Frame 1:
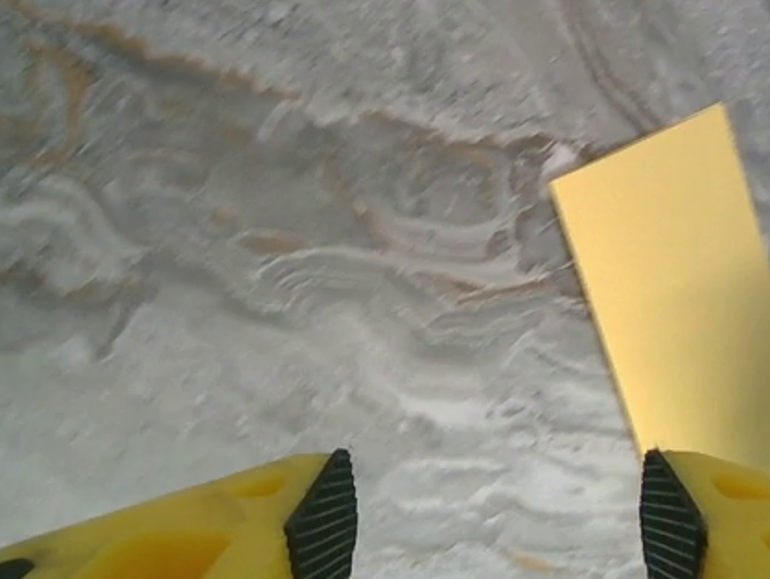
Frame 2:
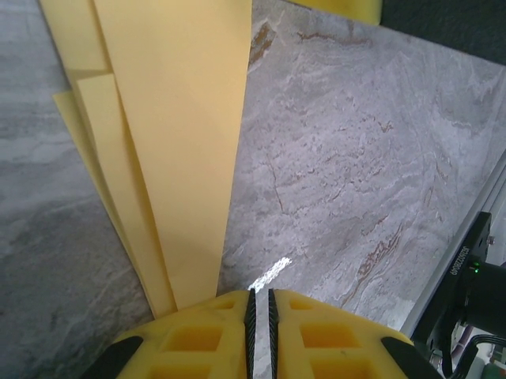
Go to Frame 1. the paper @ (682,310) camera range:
25 centimetres.
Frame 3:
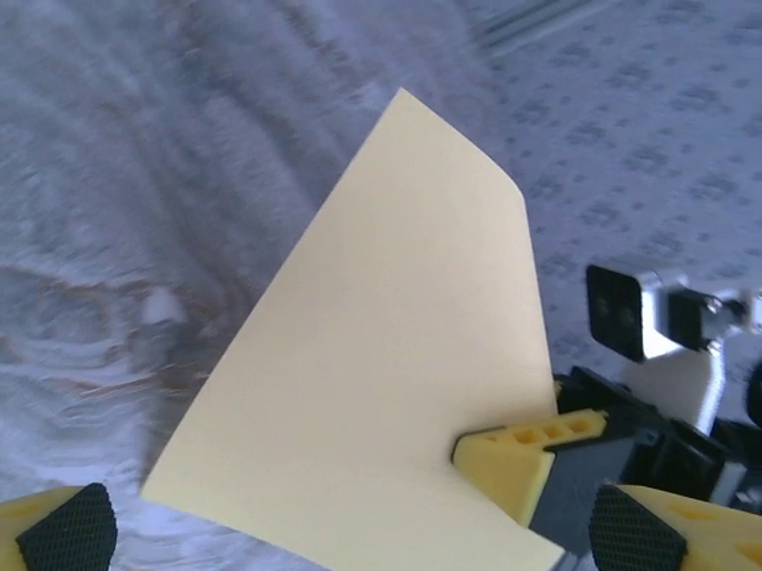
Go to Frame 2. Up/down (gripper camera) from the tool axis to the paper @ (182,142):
Up.
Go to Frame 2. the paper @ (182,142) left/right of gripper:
Left.
